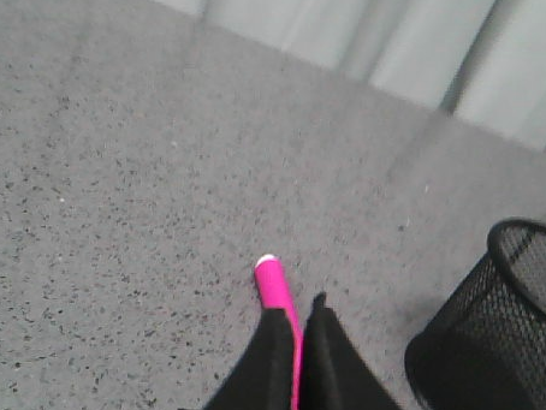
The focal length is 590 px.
Say the depth of the spot at [307, 362]. Tell me briefly. Around 9.6 cm.
Say the depth of the spot at [141, 250]. Tell me briefly. Around 32.7 cm.
Say the depth of the spot at [378, 209]. Tell me briefly. Around 45.7 cm.
Say the depth of the spot at [367, 283]. Tell me briefly. Around 38.1 cm.
Say the depth of the spot at [67, 391]. Tell me briefly. Around 25.2 cm.
